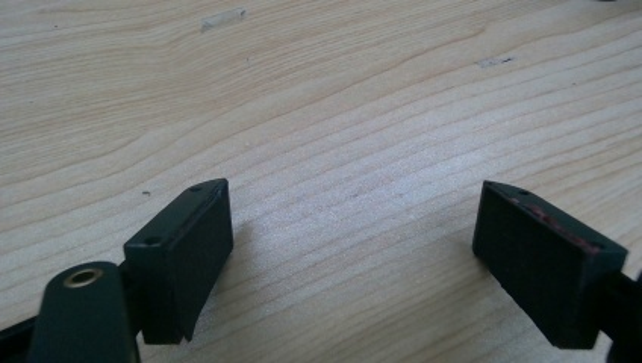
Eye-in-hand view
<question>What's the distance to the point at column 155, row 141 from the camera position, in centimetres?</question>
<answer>~12.5 centimetres</answer>
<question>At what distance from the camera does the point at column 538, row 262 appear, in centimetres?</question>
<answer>~6.7 centimetres</answer>
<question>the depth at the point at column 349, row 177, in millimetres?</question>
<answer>~119 millimetres</answer>
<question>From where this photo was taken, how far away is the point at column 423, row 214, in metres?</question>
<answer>~0.113 metres</answer>
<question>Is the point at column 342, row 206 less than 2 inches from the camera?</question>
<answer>No</answer>
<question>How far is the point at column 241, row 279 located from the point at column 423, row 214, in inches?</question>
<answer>~2.5 inches</answer>
